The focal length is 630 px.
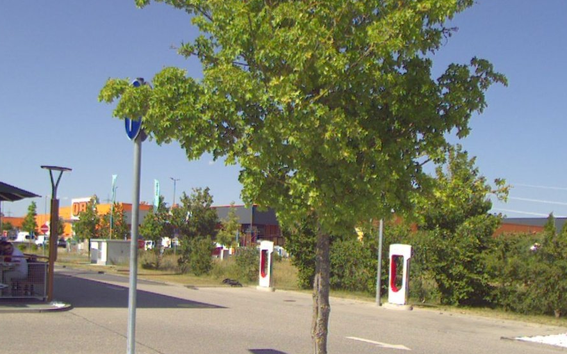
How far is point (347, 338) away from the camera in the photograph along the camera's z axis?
10262 mm

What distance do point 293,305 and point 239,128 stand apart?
13278mm

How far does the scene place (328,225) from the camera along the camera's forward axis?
3524 mm

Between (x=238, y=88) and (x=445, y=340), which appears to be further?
(x=445, y=340)

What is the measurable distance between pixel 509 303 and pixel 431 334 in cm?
868

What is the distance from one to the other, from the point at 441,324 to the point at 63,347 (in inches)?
352

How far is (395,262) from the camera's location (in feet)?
74.4

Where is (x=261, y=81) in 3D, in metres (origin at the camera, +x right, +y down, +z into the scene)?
(-0.11, -0.42, 2.97)

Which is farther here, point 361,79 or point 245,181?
point 245,181

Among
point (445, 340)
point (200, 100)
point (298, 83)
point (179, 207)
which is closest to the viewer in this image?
point (298, 83)

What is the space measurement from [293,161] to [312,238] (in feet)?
1.70

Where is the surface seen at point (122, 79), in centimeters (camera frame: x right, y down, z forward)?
(-97, -56, 378)

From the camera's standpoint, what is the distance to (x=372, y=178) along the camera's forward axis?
3.27 meters

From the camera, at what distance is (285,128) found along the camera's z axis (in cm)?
338

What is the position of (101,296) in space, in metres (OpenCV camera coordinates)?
(-4.72, 2.94, 15.77)

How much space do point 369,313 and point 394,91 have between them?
480 inches

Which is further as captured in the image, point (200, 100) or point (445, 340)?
point (445, 340)

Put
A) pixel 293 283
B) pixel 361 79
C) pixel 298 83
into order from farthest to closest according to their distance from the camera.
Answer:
pixel 293 283 → pixel 361 79 → pixel 298 83

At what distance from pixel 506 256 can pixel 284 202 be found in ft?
52.5

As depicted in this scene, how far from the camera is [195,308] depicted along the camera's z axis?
547 inches

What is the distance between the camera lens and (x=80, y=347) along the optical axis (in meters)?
7.92

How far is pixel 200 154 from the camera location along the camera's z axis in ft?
11.9

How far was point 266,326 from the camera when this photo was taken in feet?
37.0
